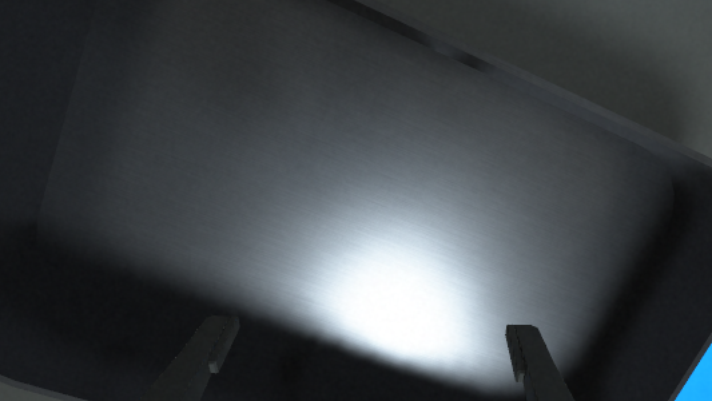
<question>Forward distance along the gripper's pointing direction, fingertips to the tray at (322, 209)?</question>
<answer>Around 0.070 metres to go.</answer>
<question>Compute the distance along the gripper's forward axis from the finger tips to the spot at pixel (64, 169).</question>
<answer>0.065 metres.</answer>
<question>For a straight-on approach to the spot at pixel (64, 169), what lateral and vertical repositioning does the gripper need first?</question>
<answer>Needs 0.127 metres to the left and 0.017 metres up to point at the spot at pixel (64, 169).</answer>
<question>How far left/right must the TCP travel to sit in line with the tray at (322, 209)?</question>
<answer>Around 0.028 metres to the left.</answer>
